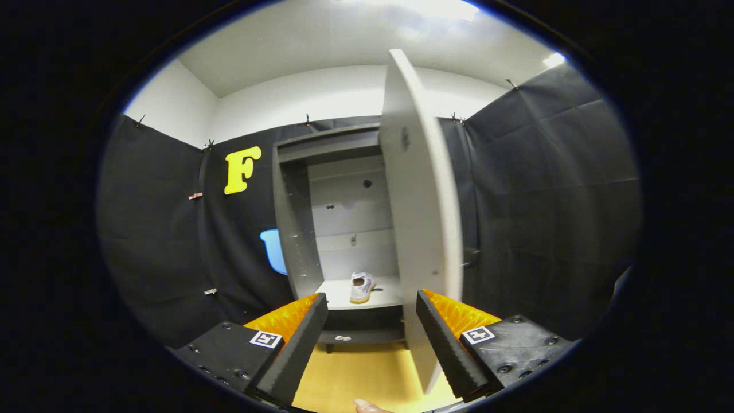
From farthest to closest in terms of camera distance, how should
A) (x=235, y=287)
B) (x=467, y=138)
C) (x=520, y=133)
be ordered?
(x=467, y=138)
(x=235, y=287)
(x=520, y=133)

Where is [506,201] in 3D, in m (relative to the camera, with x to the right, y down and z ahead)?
(0.746, -0.079, 0.851)

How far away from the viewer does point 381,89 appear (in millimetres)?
1022

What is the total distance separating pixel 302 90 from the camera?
96.5cm

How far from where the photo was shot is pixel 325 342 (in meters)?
0.517

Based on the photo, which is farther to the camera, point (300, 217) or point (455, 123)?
point (455, 123)

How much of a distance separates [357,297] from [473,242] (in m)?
0.833

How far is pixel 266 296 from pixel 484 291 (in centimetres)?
132.5

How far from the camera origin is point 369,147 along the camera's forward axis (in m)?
0.543

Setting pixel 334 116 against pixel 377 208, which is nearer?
pixel 377 208

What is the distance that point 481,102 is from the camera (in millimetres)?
1080

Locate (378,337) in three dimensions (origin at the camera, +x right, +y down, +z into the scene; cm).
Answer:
(2.3, 50.9, 53.7)

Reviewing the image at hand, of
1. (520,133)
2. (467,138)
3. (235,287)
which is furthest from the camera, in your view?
(467,138)

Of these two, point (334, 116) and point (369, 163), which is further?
point (334, 116)

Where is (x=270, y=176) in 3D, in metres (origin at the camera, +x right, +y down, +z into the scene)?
(-0.551, -0.232, 0.901)

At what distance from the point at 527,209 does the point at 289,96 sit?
64.82 inches

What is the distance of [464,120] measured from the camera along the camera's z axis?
104.5 centimetres

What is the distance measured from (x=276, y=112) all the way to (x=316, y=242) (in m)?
0.989

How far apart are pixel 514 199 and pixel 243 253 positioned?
151.6 centimetres

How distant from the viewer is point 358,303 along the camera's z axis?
54.1cm

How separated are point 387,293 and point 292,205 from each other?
485 mm

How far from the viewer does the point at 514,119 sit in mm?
666

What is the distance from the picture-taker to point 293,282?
0.493 metres
